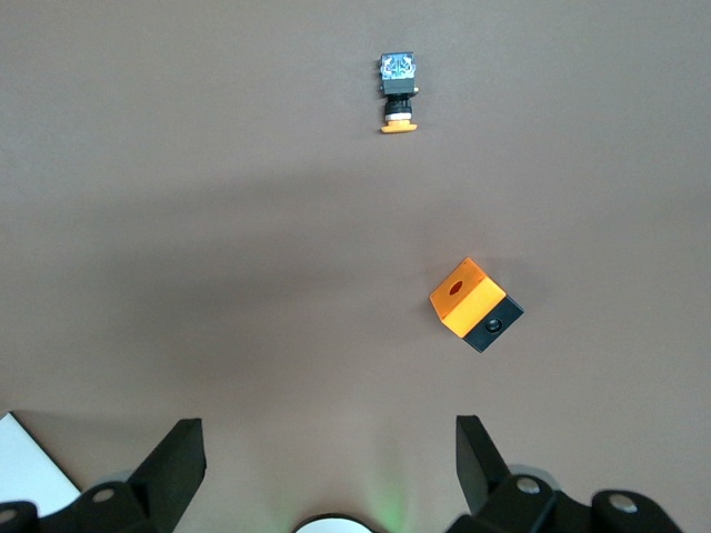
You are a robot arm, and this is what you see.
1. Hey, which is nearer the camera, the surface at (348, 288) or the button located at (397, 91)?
button located at (397, 91)
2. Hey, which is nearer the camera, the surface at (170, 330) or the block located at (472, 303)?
block located at (472, 303)
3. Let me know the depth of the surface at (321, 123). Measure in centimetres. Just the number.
48
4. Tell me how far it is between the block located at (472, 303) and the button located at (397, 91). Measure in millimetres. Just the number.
241
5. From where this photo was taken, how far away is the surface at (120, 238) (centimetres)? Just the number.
51
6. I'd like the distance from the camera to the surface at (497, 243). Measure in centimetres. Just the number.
53
